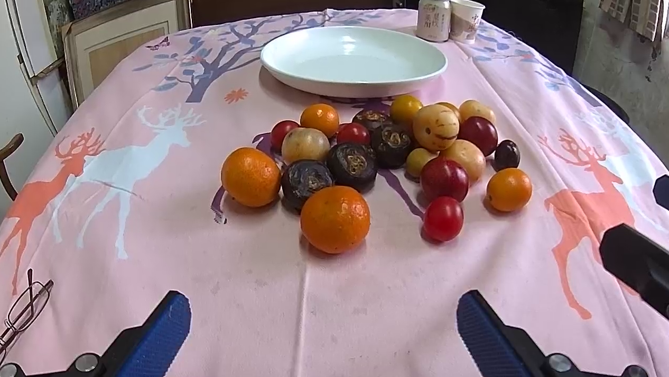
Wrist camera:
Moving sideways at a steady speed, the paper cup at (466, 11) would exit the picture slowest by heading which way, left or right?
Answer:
left
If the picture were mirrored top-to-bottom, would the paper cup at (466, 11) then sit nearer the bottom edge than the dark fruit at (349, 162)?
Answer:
yes
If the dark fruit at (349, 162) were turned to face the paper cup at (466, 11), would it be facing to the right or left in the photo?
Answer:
right
